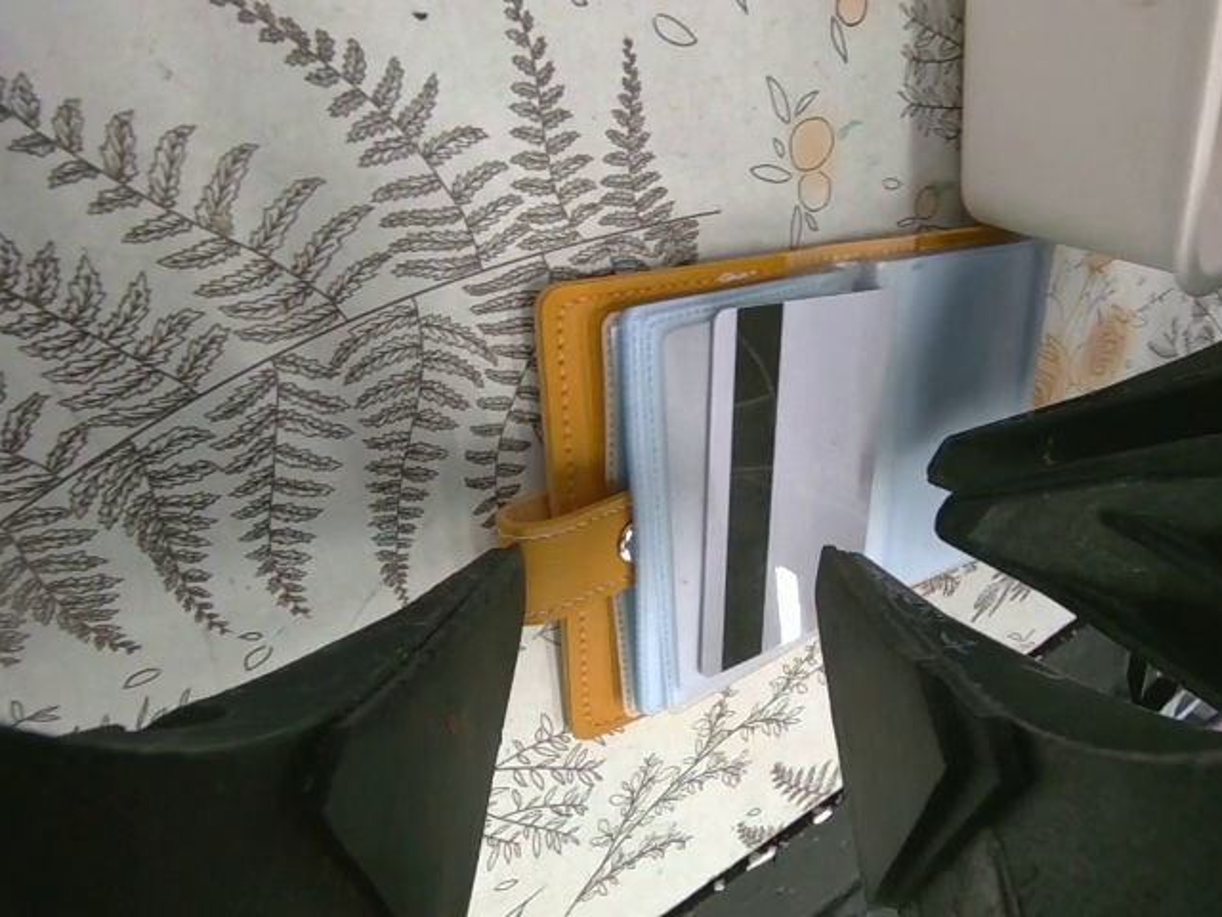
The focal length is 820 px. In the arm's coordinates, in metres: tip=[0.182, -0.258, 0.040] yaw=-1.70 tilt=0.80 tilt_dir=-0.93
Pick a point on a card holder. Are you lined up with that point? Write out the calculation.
Card holder: pixel (568, 524)
Where the gripper would land if lowered straight down: (618, 534)
Offset right in the picture ≈ -0.012 m
Offset up in the picture ≈ 0.005 m
Picture right, in the arm's axes = (cos(yaw), sin(yaw)) = (cos(-1.70), sin(-1.70)) = (-0.129, -0.992)
Picture up, in the arm's axes = (-sin(yaw), cos(yaw)) = (0.992, -0.129)
Move = offset right × picture right + offset up × picture up = -0.012 × (-0.129, -0.992) + 0.005 × (0.992, -0.129) = (0.007, 0.011) m
Target = tip + move = (0.182, -0.258) + (0.007, 0.011) = (0.189, -0.247) m
Distance to move = √(0.007² + 0.011²) = 0.013 m
Lined up (within 0.02 m)? 0.013 < 0.02, so yes
